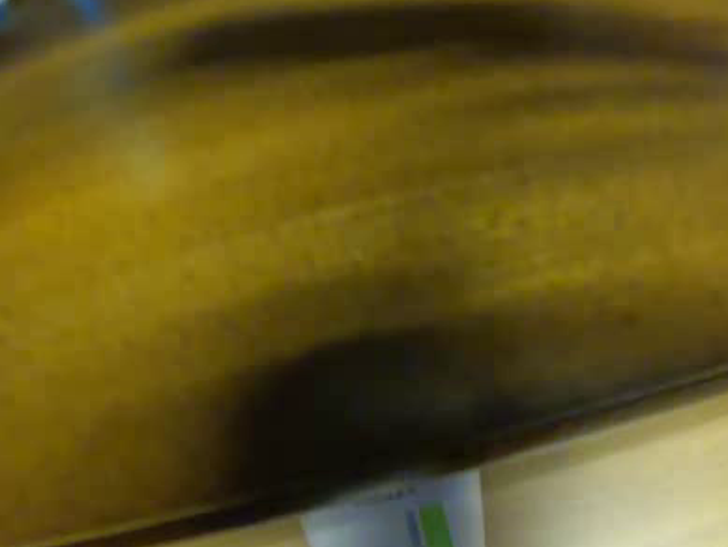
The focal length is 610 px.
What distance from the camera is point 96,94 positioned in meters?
0.103

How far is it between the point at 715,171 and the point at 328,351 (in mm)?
58

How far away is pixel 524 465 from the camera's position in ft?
0.512

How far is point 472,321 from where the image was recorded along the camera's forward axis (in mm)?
63

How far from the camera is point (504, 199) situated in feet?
0.238

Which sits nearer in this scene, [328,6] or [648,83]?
[648,83]

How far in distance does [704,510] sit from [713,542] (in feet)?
0.037

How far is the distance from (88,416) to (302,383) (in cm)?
2.6

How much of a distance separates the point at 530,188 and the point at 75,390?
61 mm

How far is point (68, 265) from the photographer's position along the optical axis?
0.078 m

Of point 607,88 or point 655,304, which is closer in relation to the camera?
point 655,304

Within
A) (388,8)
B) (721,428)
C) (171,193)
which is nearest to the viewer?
(171,193)

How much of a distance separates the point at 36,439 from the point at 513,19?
0.104 metres

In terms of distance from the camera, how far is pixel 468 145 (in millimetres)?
79

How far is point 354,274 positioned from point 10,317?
4.8 centimetres

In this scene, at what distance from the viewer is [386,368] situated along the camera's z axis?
6.2cm

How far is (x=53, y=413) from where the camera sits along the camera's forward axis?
65 mm

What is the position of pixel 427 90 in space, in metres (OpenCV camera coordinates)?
(0.009, -0.032, 0.087)

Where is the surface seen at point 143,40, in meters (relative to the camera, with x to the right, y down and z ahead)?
(-0.045, -0.058, 0.114)

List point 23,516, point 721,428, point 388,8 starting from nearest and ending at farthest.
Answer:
point 23,516, point 388,8, point 721,428

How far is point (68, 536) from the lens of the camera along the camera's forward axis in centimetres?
5.6

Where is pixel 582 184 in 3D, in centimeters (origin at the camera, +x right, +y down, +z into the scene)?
(2.6, -1.4, 7.3)

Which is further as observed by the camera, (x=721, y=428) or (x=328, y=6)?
(x=721, y=428)
